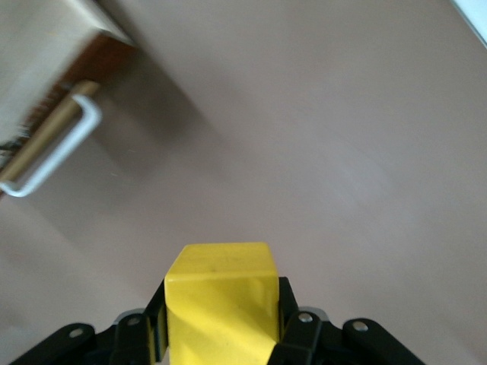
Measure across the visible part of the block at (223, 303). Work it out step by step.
Real size: about 5.0 cm
Endpoints: (166, 303), (278, 303)
Size in pixels = 278 - 166 = 112 px
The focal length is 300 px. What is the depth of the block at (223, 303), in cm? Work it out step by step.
Depth = focal length * real size / size in pixels = 300 * 5.0 / 112 = 13.4 cm
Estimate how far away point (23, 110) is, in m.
0.336
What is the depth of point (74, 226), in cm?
55.0
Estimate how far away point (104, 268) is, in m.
0.562
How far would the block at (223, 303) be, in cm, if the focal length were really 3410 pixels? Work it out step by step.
Depth = focal length * real size / size in pixels = 3410 * 5.0 / 112 = 152.2 cm
